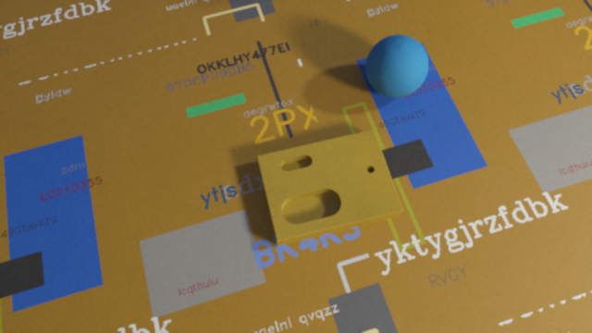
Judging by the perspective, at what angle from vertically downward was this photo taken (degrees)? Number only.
24
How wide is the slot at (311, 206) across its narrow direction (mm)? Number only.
17
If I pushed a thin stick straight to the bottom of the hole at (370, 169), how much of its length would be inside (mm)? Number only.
8
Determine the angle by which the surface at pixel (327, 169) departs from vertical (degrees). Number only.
90
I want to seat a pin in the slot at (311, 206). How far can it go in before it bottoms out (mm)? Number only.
7
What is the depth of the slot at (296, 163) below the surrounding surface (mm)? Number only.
6
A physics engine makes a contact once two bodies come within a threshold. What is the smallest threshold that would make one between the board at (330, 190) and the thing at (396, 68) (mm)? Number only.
25
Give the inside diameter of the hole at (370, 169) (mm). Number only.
5
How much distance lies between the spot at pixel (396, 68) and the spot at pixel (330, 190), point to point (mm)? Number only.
84
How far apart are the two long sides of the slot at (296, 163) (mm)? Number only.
8
